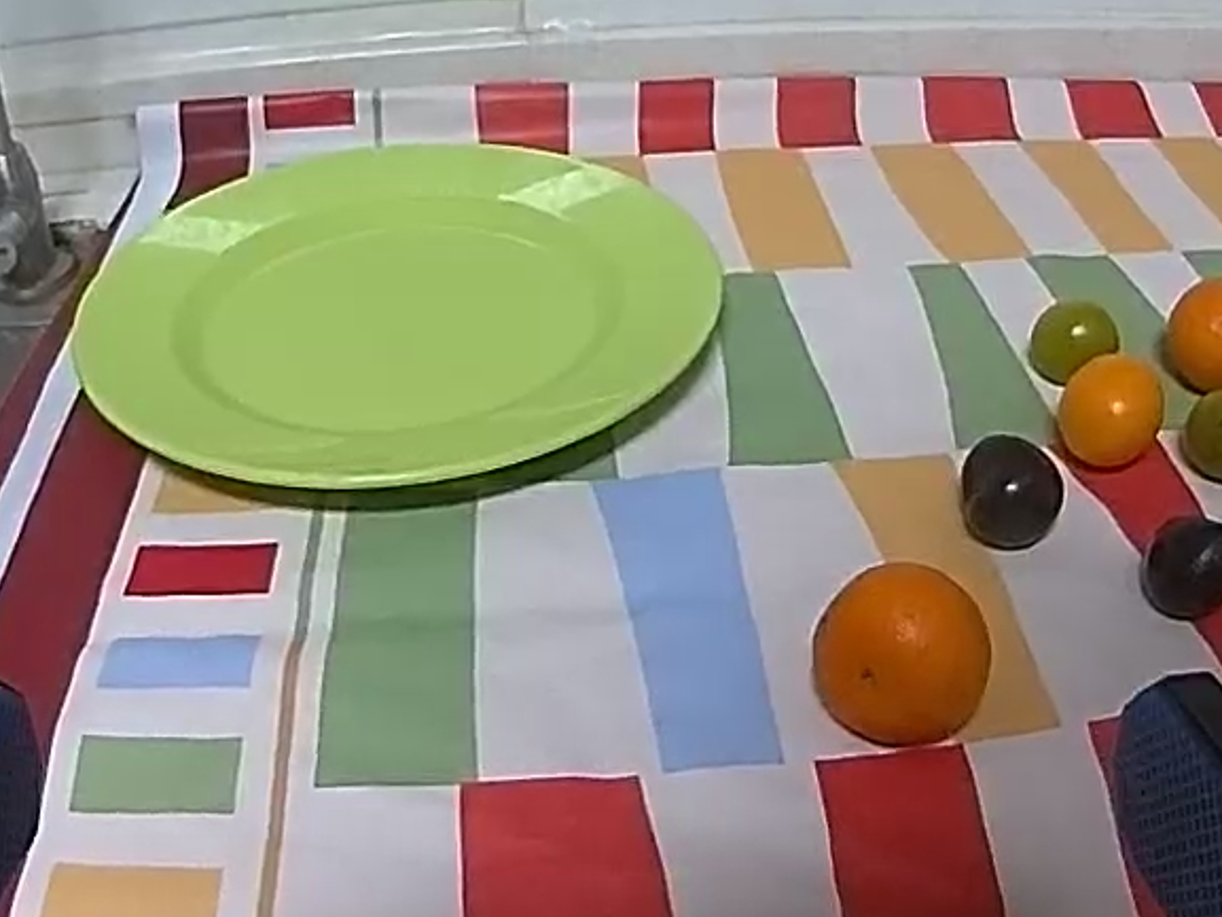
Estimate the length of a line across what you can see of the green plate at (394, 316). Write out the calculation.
Physical size ≈ 21.9 cm
Edges: (77, 318), (721, 318)
Size in the image = 721 − 77 = 644 px
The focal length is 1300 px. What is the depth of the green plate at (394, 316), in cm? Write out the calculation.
Distance from the camera = focal length × physical size / size in the image = 1300 × 21.9 / 644 = 44.2 cm
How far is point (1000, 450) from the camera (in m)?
0.344
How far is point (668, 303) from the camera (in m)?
0.433
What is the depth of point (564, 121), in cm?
58.3
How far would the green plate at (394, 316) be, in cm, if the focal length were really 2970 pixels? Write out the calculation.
Distance from the camera = focal length × physical size / size in the image = 2970 × 21.9 / 644 = 101.0 cm
